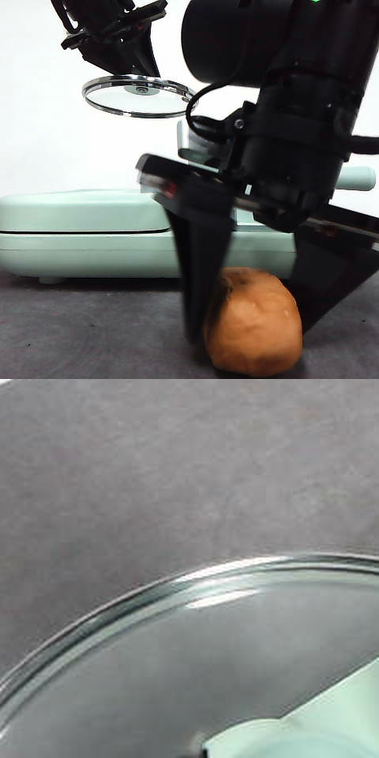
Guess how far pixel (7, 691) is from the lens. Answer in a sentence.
It's about 16.1 cm away.
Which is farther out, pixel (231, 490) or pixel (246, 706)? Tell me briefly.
Pixel (231, 490), I'd say.
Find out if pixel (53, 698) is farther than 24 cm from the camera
Nope.
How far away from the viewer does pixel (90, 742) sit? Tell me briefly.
16.5 cm.
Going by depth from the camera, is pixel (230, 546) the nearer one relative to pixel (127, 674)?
Nope.
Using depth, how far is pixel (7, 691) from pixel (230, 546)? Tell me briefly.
Looks like 28.4 cm.
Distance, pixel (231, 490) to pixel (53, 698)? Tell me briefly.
Just about 30.9 cm.
